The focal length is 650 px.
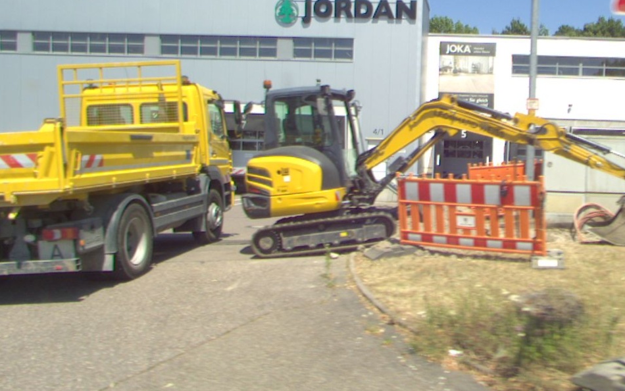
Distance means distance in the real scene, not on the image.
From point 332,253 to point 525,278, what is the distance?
3.27 metres

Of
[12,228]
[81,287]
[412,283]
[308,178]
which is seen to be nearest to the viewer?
[412,283]

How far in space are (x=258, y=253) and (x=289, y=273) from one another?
1.32m

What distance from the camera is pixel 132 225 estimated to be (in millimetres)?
9185

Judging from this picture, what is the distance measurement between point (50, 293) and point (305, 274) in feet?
9.91

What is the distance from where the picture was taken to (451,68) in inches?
1539

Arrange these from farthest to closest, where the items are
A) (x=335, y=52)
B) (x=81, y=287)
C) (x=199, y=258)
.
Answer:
1. (x=335, y=52)
2. (x=199, y=258)
3. (x=81, y=287)

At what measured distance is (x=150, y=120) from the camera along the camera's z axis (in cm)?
1148

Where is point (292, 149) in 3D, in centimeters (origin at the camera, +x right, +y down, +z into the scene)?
(-27, -67, 990)

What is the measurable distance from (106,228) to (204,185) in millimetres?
3367

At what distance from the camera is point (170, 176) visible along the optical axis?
33.2 ft

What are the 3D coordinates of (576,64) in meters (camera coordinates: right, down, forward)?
(18.25, -8.77, 42.26)

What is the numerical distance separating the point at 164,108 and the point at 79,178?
13.5 feet

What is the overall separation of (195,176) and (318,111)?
2262mm

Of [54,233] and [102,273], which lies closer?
[54,233]

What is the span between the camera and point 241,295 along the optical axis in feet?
24.8

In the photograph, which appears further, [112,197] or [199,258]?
[199,258]

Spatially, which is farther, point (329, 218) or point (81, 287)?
point (329, 218)

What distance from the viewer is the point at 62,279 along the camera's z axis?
929cm

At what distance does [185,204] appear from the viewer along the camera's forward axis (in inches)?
424

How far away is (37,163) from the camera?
24.2ft

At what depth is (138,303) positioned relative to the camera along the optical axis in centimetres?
754

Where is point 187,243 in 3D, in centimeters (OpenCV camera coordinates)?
(-217, 83, 1223)
